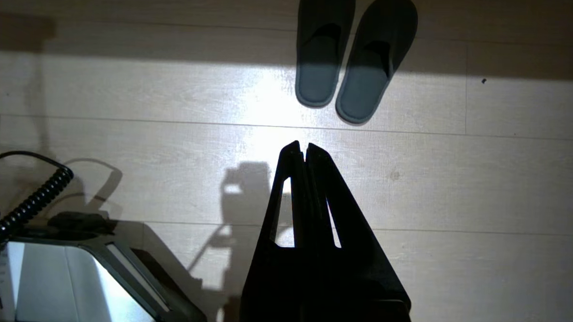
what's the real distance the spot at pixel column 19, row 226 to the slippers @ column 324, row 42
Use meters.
0.552 meters.
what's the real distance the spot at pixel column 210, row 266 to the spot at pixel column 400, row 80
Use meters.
0.528 meters.
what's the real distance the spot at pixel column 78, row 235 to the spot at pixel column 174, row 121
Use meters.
0.282 meters.
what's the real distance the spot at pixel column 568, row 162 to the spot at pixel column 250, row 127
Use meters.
0.659 meters.
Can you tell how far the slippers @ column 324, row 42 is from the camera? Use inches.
23.8 inches.
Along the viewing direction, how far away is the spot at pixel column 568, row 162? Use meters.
0.643 meters.
